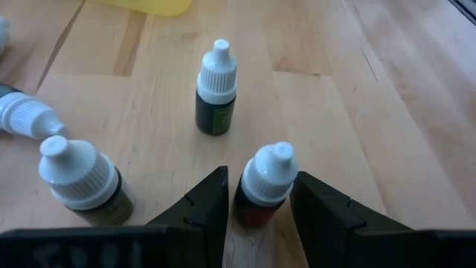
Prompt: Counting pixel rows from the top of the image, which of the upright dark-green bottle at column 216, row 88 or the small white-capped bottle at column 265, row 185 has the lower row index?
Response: the upright dark-green bottle

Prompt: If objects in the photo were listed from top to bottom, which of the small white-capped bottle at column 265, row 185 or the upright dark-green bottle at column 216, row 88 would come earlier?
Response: the upright dark-green bottle

